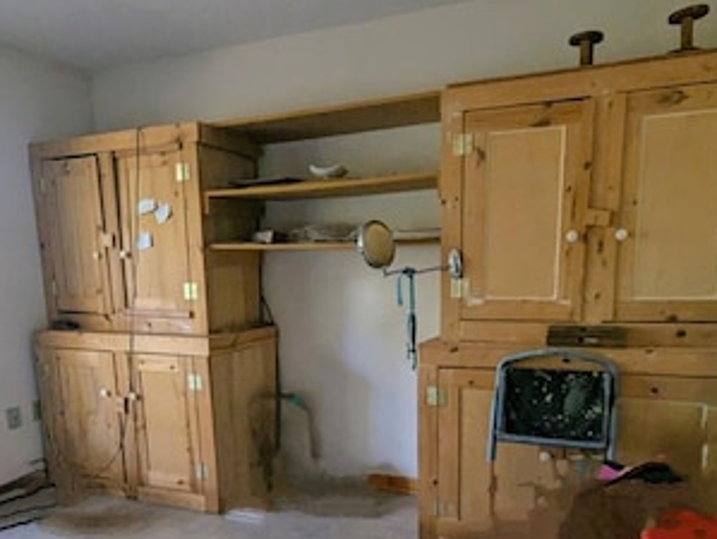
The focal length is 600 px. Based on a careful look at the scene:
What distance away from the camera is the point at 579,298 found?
247cm

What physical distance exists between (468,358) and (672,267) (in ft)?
2.85

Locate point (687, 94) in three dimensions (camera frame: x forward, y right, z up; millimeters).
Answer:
(2364, 1215, 609)

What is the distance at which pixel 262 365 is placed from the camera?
3.64 metres

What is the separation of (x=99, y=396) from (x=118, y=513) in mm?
724

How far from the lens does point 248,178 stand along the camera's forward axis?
3729 millimetres

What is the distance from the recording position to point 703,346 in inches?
90.2

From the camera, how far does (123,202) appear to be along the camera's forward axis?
3.52 metres

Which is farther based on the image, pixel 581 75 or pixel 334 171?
pixel 334 171

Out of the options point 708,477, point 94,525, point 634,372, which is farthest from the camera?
point 94,525

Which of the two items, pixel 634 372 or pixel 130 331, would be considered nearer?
pixel 634 372

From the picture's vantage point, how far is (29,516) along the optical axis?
315 cm

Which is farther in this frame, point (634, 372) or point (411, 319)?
point (411, 319)

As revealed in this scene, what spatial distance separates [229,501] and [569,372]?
2030mm

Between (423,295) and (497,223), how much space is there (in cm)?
91

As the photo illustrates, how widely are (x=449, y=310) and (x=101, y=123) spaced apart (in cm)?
289

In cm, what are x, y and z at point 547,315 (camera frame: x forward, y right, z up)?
(252, 80, -22)

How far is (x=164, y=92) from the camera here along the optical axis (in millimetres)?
4035

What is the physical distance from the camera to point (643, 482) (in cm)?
144

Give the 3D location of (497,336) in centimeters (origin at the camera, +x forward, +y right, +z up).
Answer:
(258, 61, -32)

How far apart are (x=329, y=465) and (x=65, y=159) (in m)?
2.41

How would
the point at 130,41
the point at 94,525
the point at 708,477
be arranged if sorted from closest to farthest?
1. the point at 708,477
2. the point at 94,525
3. the point at 130,41

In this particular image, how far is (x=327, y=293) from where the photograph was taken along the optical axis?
365 cm
